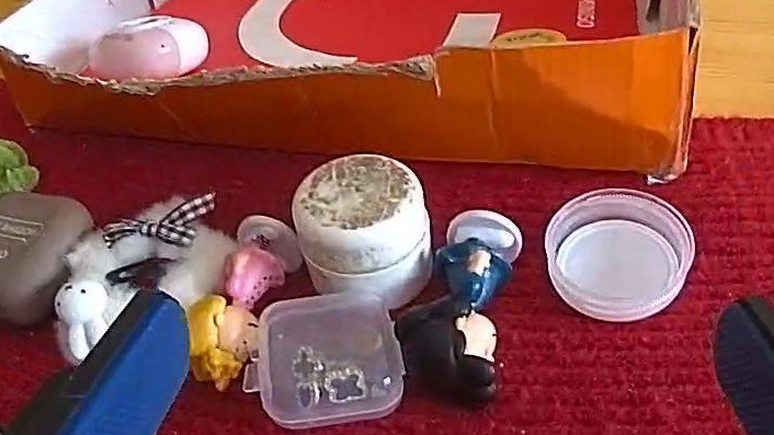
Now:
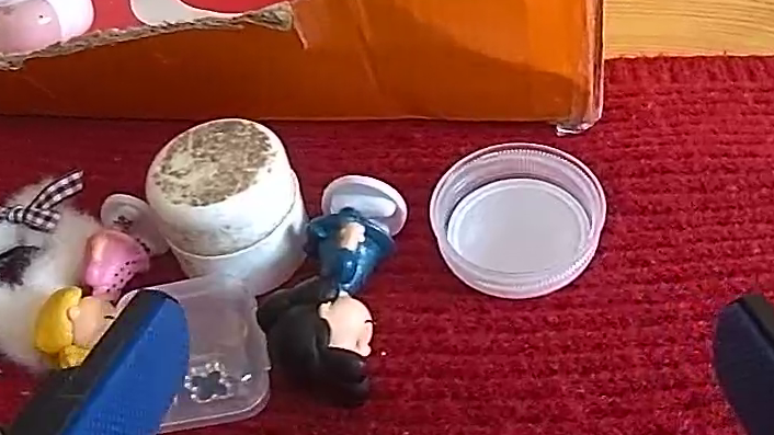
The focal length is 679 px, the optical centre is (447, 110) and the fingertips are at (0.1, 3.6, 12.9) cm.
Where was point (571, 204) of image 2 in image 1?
[662, 243]
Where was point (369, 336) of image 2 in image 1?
[492, 348]
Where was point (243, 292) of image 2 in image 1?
[380, 307]
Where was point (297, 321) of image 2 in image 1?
[435, 332]
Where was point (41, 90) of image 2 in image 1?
[169, 115]
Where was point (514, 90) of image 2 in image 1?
[616, 143]
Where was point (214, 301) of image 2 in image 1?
[349, 315]
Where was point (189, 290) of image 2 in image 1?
[322, 305]
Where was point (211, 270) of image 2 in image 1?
[349, 286]
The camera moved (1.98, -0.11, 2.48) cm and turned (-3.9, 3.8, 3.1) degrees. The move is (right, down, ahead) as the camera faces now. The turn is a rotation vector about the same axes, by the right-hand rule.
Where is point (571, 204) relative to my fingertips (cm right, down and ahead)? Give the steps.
In image 1: (662, 243)
Lens distortion: too large to triangulate
Depth ≈ 16.3 cm
Right of the camera = (x - centre x) * depth / focal length = (571 - 447) * 16.3 / 679 = 3.0 cm
Down from the camera = (y - centre y) * depth / focal length = (204 - 110) * 16.3 / 679 = 2.3 cm
Offset = (right, down, depth) - fingertips = (3.0, 2.3, 16.3) - (0.1, 3.6, 12.9) = (2.9, -1.3, 3.4) cm
Would closing now pinch that exact spot? no
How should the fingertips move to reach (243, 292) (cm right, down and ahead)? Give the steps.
In image 1: (380, 307)
Lens distortion: too large to triangulate
Depth ≈ 14.1 cm
Right of the camera ≈ -4.5 cm
Down from the camera ≈ 4.0 cm
Offset = (right, down, depth) - fingertips = (-4.5, 4.0, 14.1) - (0.1, 3.6, 12.9) = (-4.6, 0.4, 1.2) cm
Would closing now pinch that exact spot? maybe
